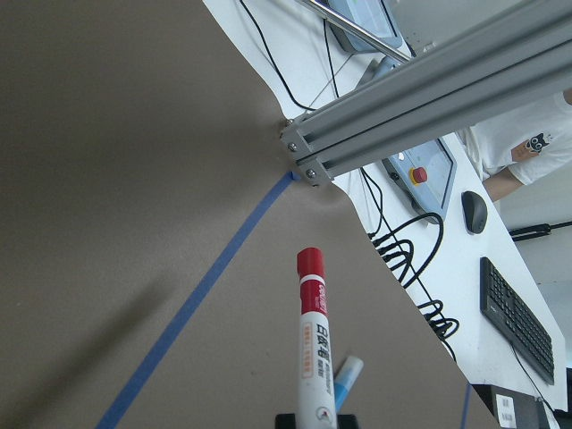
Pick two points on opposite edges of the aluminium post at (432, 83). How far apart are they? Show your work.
Real size ≈ 6.4 cm
Edge pixels: (421, 55), (451, 132)
Apparent size = sqrt((451 - 421)^2 + (132 - 55)^2) = 83 px
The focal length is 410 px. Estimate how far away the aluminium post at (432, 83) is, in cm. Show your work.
Depth = focal length * real size / apparent size = 410 * 6.4 / 83 = 31.6 cm
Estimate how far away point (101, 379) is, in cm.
24.1
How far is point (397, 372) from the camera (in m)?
0.457
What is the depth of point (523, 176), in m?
1.425
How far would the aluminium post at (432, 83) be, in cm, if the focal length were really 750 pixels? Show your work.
Depth = focal length * real size / apparent size = 750 * 6.4 / 83 = 57.8 cm
